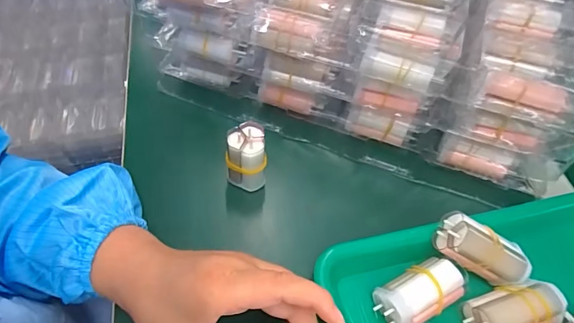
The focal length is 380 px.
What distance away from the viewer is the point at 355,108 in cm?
39.4

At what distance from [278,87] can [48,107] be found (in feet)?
1.418

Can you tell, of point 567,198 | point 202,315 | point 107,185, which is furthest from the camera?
point 567,198

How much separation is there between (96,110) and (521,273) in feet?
2.014

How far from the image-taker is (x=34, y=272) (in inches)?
11.27

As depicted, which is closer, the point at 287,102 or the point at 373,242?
the point at 373,242

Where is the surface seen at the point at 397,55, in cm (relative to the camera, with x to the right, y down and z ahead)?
(9.5, -9.3, 34.8)

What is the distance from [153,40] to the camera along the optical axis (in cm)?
38.8

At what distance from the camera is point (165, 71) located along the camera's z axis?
43.1 centimetres

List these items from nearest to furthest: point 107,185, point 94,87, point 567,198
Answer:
1. point 107,185
2. point 567,198
3. point 94,87

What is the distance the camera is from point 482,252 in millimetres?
316

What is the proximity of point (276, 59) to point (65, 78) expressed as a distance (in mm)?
455

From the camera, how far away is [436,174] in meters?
0.406

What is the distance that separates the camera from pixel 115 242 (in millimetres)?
278

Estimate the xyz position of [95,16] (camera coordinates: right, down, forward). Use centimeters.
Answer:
(-38.8, -29.3, 73.5)

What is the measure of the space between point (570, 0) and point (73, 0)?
82.3 cm

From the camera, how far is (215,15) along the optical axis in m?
0.373

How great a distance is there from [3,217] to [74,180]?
6.8 cm

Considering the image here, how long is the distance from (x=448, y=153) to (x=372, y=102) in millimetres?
92

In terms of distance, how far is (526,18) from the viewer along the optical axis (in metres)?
0.391

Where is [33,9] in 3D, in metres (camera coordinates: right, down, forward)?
(-0.531, -0.317, 0.745)

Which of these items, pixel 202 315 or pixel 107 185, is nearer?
pixel 202 315

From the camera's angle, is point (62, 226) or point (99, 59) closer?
point (62, 226)
